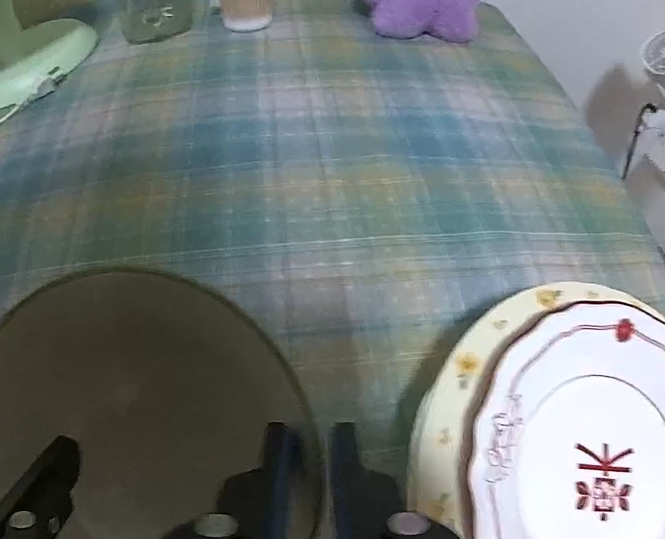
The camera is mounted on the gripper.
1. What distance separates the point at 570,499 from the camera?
17.5 centimeters.
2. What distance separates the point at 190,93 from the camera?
35.8 centimeters.
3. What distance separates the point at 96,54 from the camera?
40.3 centimeters.
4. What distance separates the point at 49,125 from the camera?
33.6 centimeters.
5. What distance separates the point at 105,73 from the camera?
38.1 centimeters.
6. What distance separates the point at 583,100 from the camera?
69.6 centimeters.
